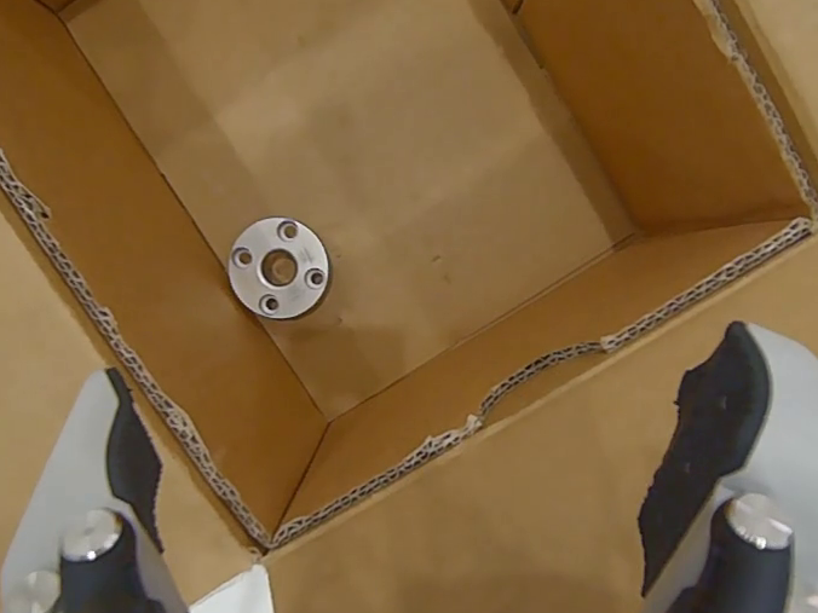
<question>I'm wondering whether the round metal flange at pixel x=277, y=265 is less wide than 0.11 m. Return JSON.</question>
<answer>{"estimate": true}</answer>
<question>camera to the box distance pls
Measure in m. Return JSON.</question>
<answer>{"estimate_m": 0.27}</answer>
<question>Give an estimate of the distance between the box at pixel x=574, y=25 and the round metal flange at pixel x=277, y=265. Measure in m. Return JSON.</question>
<answer>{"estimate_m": 0.20}</answer>
<question>What's the range from the camera to the round metal flange at pixel x=277, y=265? Measure in m. Return JSON.</question>
<answer>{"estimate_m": 0.33}</answer>
